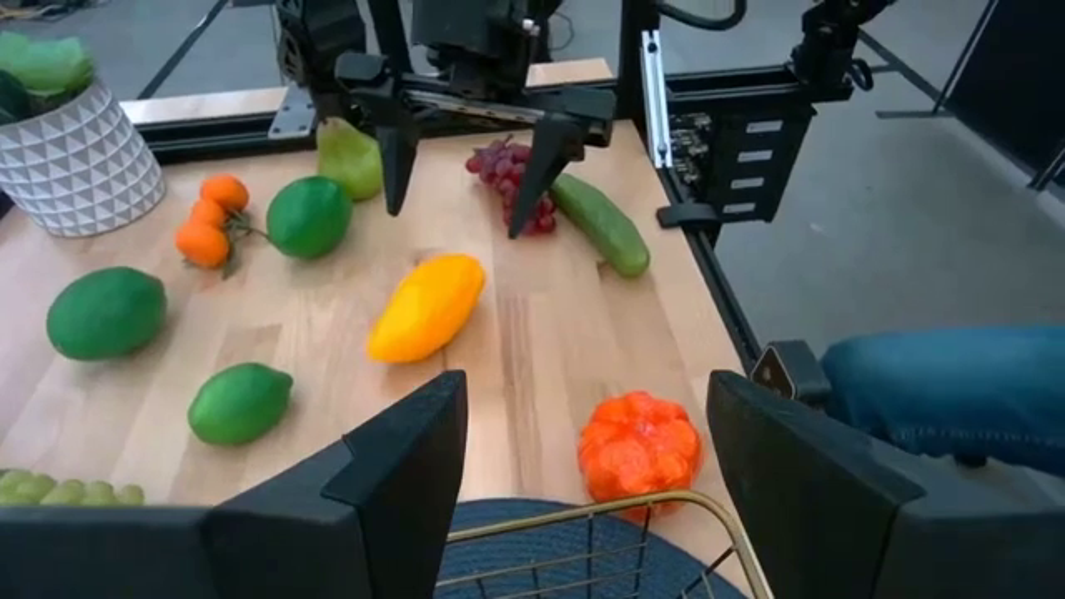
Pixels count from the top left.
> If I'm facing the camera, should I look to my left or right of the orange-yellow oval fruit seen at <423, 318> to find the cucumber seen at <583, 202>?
left
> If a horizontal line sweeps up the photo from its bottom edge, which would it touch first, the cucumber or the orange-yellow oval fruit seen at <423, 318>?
the orange-yellow oval fruit
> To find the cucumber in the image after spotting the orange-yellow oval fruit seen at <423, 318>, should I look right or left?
right
